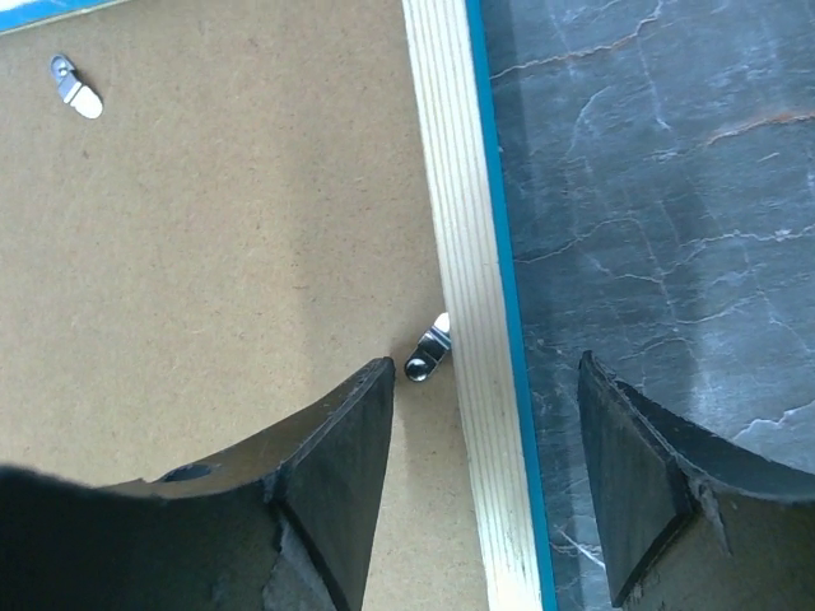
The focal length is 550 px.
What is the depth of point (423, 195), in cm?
15.0
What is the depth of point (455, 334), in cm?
14.2
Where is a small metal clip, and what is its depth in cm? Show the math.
Location: (79, 96)
Edges: (51, 62), (96, 118)
Apparent size = √((96 − 51)² + (118 − 62)²) = 72 px
Actual size ≈ 2.2 cm
Distance from the camera = focal length × actual size ÷ apparent size = 550 × 2.2 ÷ 72 = 16.8 cm
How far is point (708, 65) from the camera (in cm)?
13.7
